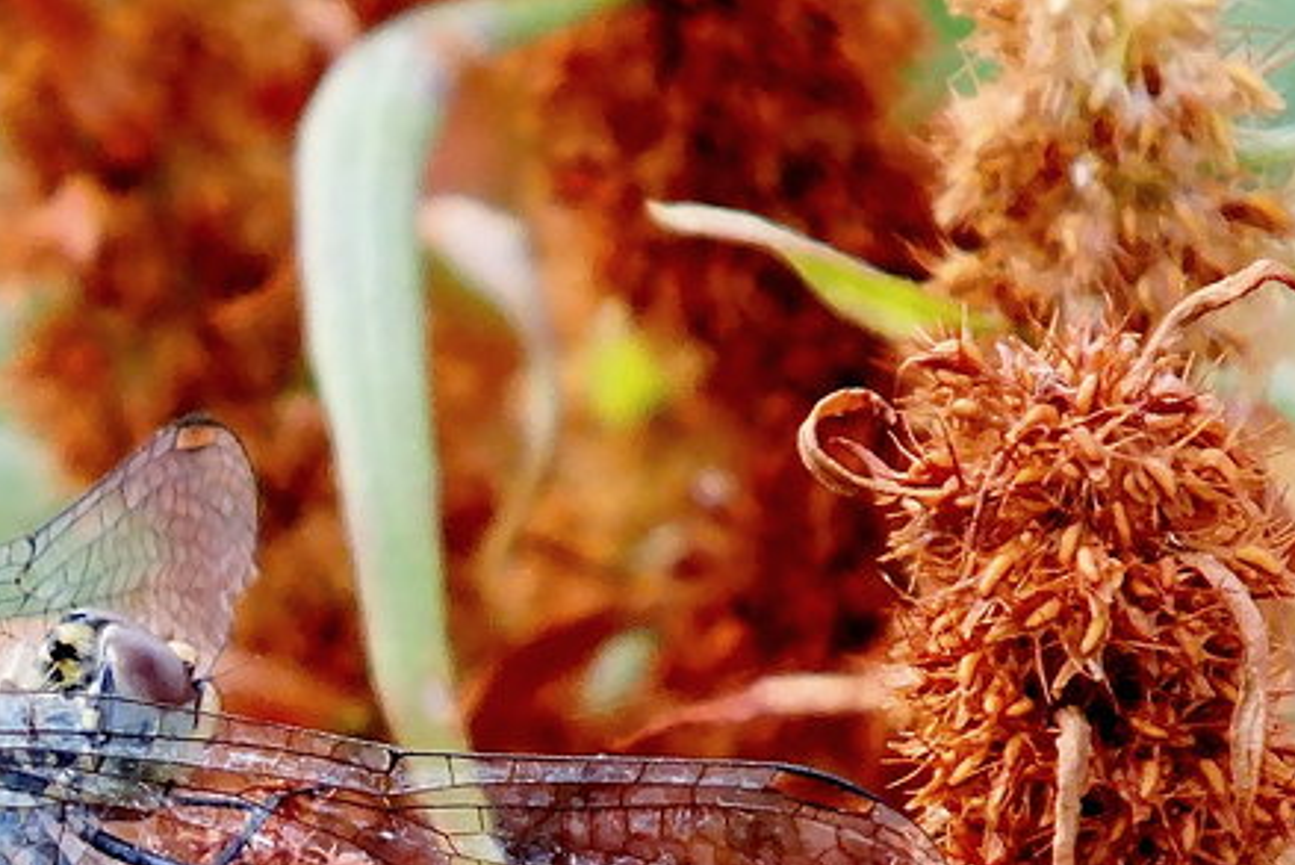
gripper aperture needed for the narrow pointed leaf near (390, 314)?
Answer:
around 0.3 cm
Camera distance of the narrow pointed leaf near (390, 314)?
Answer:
around 14.4 cm
